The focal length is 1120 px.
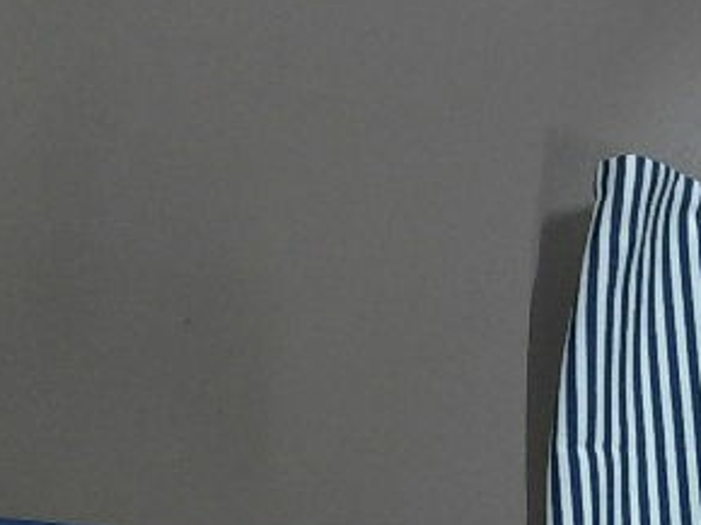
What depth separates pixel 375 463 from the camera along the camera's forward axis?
32.9cm

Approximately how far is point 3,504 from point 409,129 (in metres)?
0.163

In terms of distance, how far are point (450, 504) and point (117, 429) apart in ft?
0.317

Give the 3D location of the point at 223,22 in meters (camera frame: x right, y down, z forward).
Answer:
(-0.039, -0.076, 0.373)

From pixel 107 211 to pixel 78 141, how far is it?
2.4 centimetres

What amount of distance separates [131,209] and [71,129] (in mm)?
31

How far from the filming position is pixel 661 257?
353 millimetres

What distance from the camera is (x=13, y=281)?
0.339 m

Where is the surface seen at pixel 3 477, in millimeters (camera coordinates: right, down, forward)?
(-93, 59, 320)

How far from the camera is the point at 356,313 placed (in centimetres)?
34.4

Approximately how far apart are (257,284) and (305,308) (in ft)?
0.052

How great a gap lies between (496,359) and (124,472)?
0.113 meters

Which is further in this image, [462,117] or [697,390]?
[462,117]

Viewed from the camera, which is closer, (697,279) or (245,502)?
(245,502)

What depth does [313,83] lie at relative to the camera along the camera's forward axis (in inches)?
14.52

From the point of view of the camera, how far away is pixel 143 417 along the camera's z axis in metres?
0.329

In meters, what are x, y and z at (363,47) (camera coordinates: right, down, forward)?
(0.005, -0.070, 0.375)

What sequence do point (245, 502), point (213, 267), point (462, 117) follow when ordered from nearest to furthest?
point (245, 502)
point (213, 267)
point (462, 117)

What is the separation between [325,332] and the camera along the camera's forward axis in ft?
1.120

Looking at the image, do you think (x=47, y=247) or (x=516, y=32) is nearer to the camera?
(x=47, y=247)

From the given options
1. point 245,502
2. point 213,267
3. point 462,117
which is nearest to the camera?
point 245,502

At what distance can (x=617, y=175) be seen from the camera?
0.357 m

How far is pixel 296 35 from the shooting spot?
37.3 cm
